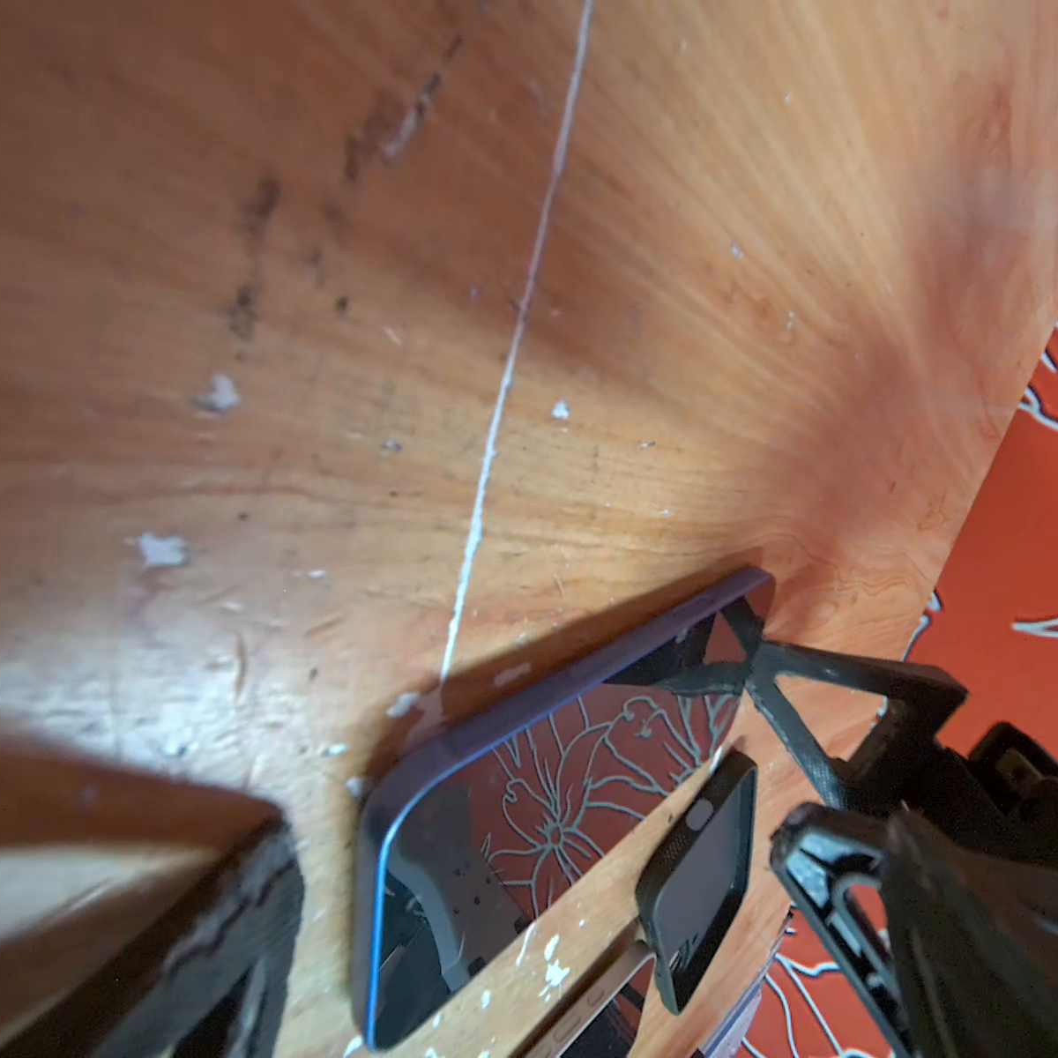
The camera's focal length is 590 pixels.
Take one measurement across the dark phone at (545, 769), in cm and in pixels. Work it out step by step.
Physical size ≈ 14.5 cm
Edge pixels: (353, 947), (761, 571)
Size in pixels = √((761 − 353)² + (947 − 571)²) = 555 px
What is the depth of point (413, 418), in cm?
8.6
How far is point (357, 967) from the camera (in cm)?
11.2
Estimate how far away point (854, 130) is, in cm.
14.7
